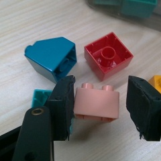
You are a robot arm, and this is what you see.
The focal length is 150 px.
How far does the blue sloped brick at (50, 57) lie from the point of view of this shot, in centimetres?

approximately 11.8 cm

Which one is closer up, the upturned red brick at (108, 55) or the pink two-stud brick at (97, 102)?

the pink two-stud brick

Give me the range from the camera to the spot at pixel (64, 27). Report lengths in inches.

approximately 6.6 in

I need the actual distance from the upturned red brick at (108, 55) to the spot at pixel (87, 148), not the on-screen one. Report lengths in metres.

approximately 0.084 m

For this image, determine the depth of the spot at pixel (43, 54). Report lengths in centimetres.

approximately 11.9 cm

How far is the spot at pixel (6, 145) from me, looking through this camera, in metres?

approximately 0.066 m

